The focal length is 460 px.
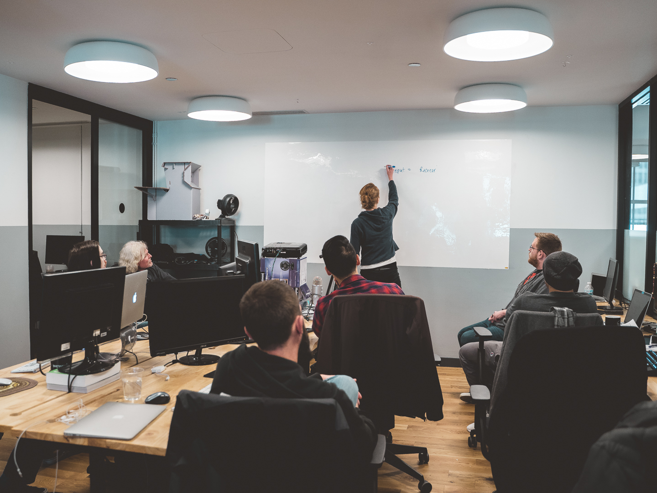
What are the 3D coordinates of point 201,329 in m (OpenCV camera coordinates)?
(-0.63, 0.41, 2.29)

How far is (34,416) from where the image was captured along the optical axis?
5.35 feet

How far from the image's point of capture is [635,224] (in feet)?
14.5

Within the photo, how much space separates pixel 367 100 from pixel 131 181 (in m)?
2.95

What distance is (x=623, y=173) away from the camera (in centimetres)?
469

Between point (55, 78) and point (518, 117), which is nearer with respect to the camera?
point (55, 78)

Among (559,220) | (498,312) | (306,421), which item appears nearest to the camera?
(306,421)

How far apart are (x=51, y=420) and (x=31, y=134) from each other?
11.0 feet

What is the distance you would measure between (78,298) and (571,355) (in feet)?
6.45

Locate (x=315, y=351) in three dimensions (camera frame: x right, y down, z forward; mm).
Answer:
(-81, 623, 2759)

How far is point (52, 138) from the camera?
15.5ft

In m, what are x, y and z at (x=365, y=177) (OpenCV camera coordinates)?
(0.41, -0.77, 5.16)

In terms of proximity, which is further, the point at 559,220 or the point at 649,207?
the point at 559,220

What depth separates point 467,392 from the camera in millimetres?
4049

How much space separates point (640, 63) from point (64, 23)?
3.98m

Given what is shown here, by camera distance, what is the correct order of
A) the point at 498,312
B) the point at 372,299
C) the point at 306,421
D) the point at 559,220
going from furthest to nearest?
the point at 559,220 > the point at 498,312 > the point at 372,299 > the point at 306,421

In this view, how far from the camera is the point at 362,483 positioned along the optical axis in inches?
50.9

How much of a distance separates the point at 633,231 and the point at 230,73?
13.1ft

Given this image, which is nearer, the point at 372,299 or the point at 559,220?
the point at 372,299

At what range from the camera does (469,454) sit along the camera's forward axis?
2.99m

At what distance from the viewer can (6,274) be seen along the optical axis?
3889 mm

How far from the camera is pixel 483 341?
3143mm

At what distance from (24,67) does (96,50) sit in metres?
1.05
